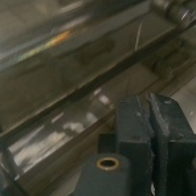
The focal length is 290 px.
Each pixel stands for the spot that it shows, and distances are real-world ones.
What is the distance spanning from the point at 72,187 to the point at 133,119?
91mm

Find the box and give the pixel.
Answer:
(53, 16)

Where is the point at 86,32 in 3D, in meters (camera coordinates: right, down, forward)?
(-0.004, -0.023, 0.105)

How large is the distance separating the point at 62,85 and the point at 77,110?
0.022m

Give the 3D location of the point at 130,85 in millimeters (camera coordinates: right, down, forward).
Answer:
(18, -7, 156)

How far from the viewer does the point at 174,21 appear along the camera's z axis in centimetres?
13.7

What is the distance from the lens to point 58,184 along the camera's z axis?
16.2 centimetres

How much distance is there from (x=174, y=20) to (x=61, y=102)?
67mm

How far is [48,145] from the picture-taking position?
0.130 metres

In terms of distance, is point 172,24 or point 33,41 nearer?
point 33,41

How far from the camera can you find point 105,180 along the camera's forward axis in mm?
65

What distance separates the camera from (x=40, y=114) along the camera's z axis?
0.367ft

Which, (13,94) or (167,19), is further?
(167,19)

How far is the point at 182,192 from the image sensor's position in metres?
0.077

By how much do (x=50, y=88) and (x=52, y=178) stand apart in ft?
0.220

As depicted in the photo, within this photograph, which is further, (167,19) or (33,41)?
(167,19)

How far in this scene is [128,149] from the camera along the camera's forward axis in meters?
0.076

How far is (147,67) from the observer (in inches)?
6.20
